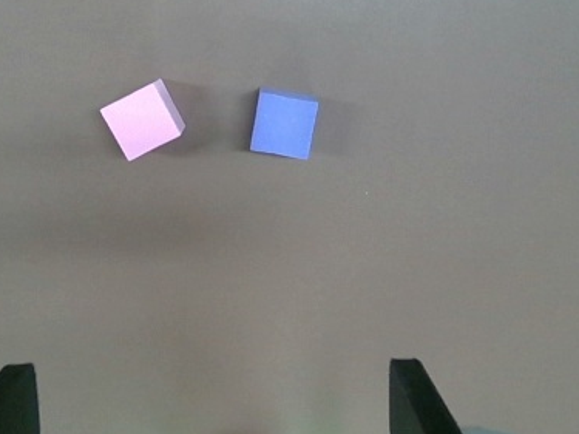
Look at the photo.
> If the photo is flipped horizontally, on which side of the light blue foam cube located at (286, 113) would the pink block located at (145, 121) appear: left or right?
right
> To nest the pink block located at (145, 121) onto the light blue foam cube located at (286, 113), which horizontal direction must the pink block located at (145, 121) move as the camera sees it: right or left?
right
